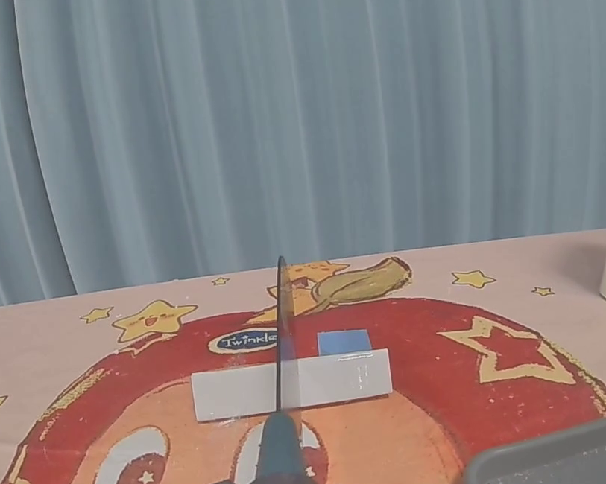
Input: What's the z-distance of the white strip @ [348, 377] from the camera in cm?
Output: It's about 20.9cm away.
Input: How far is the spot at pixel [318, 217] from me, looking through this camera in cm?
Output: It's 92.6cm away.
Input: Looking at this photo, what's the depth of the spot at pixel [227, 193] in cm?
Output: Estimated at 90.8cm.
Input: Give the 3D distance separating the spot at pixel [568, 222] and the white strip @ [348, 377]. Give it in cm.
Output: Just about 99.7cm.
